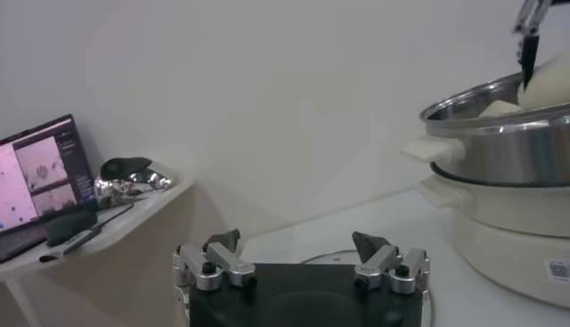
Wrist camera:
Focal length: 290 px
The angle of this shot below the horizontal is 11°.
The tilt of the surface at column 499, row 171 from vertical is 2°.
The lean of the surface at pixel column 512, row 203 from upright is 3°.
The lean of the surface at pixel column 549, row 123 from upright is 8°.
